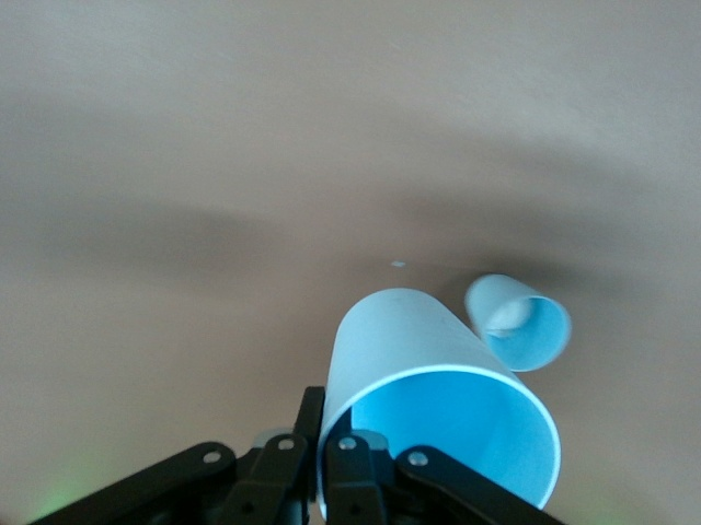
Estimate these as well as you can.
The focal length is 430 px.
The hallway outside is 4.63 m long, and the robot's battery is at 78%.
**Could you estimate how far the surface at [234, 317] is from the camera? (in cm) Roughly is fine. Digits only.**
44

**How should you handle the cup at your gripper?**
Grip its wall gently, without squeezing hard.

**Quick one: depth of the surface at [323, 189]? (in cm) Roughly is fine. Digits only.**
40

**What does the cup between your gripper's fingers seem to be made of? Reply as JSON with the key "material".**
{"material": "plastic"}

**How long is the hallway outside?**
4.63 m

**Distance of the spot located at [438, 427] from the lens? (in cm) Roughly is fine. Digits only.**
18

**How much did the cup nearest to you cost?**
I can't tell its price from the photo.

